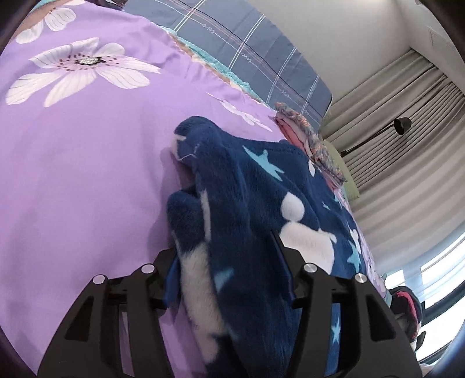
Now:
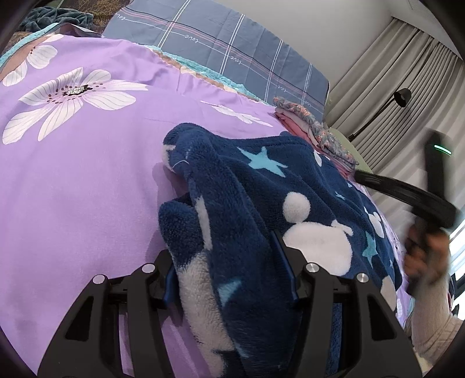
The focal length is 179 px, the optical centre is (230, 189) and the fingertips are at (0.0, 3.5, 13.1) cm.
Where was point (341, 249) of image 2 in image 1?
[326, 254]
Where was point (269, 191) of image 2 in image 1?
[268, 190]
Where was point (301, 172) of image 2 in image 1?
[296, 179]
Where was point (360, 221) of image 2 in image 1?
[344, 231]
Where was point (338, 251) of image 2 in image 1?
[323, 256]
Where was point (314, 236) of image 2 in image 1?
[306, 239]
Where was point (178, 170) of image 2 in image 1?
[187, 162]
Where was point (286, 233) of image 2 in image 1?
[281, 234]
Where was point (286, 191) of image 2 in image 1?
[284, 191]
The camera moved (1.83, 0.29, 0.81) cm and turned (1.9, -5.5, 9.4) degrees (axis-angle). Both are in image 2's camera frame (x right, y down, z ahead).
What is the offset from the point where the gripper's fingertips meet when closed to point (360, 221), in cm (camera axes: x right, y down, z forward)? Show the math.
Same point in image 1: (344, 231)
Lens distortion: too large to triangulate
Estimated depth ≈ 17.9 cm
Right of the camera ≈ 16.4 cm
Down from the camera ≈ 4.1 cm
Offset = (right, down, depth) - fingertips = (16.4, 4.1, 17.9) - (0.0, 3.5, 13.1) = (16.4, 0.6, 4.8) cm
If I closed now, would that point be between the fingertips? no
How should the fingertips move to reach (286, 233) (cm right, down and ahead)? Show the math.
Same point in image 1: (281, 234)
Lens distortion: small
With the camera's turn undone = (281, 234) rotated by (-1.9, 5.5, -9.4) degrees = (308, 231)
Parallax in x = 308 - 286 = 22 px
Pixels from centre = 308 - 230 = 78 px
Depth = (focal length · move right - pixels from centre · move ahead) / parallax = (179 · 1.83 - 78 · 0.81) / 22 = (327.57 - 63.18) / 22 = 264.39 / 22 = 12.0 cm
Right of the camera ≈ 4.0 cm
Down from the camera ≈ 3.2 cm
Offset = (right, down, depth) - fingertips = (4.0, 3.2, 12.0) - (0.0, 3.5, 13.1) = (4.0, -0.3, -1.1) cm
If I closed now, would that point be between the fingertips? maybe
